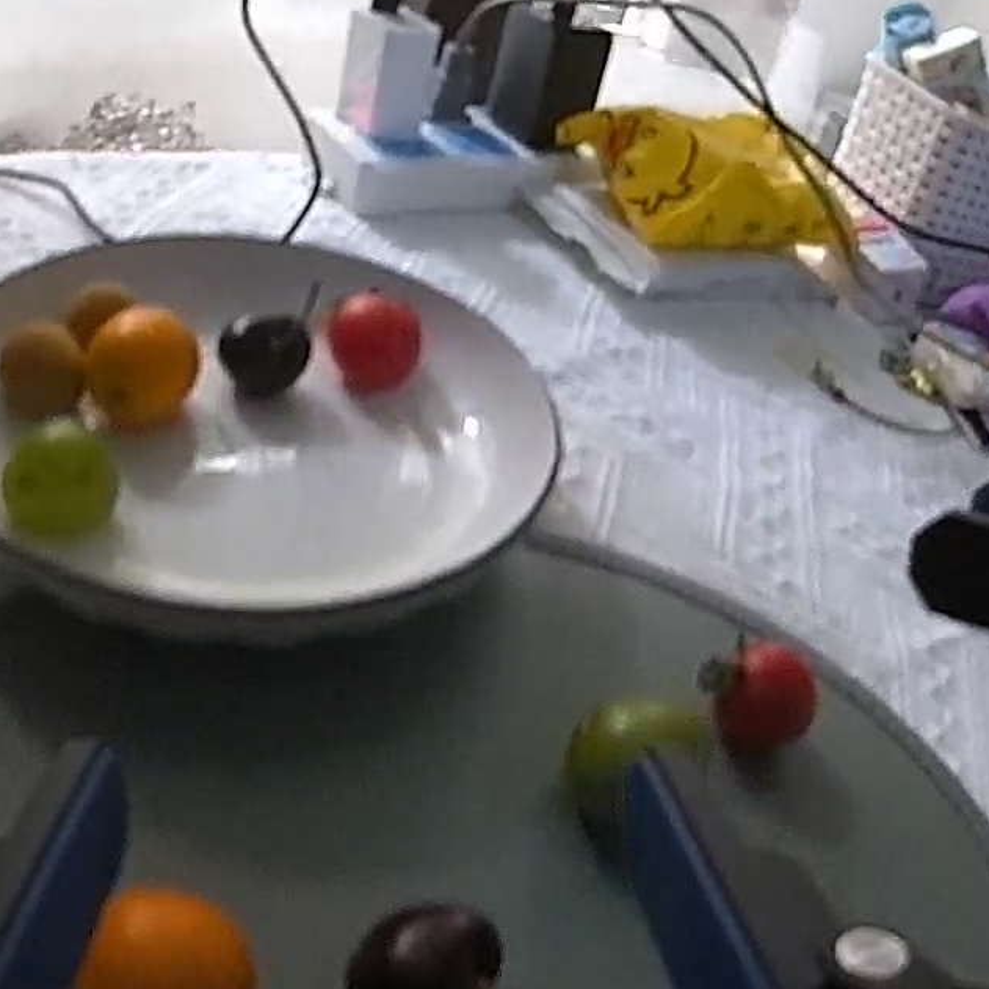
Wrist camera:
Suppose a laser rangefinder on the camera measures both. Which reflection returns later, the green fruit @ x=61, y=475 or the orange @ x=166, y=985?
The green fruit.
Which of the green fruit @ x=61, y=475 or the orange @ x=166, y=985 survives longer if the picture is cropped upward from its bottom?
The green fruit.
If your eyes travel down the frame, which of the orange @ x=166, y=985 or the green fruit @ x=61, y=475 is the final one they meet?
The orange.
